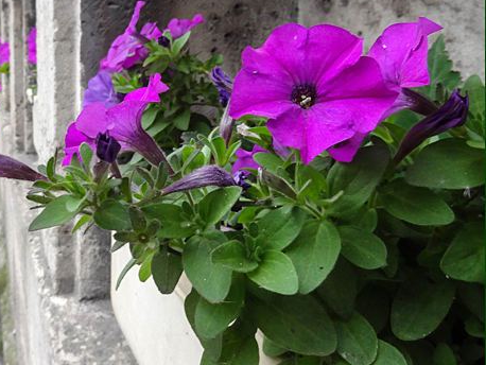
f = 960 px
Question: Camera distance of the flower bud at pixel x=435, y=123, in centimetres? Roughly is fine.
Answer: ~41 cm

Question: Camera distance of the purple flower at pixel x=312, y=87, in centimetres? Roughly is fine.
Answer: ~42 cm

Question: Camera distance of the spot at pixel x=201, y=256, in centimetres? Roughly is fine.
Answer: ~44 cm

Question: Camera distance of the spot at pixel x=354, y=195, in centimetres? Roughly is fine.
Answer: ~42 cm

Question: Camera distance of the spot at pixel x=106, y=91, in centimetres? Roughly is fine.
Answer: ~62 cm

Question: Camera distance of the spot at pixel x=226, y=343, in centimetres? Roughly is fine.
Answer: ~45 cm

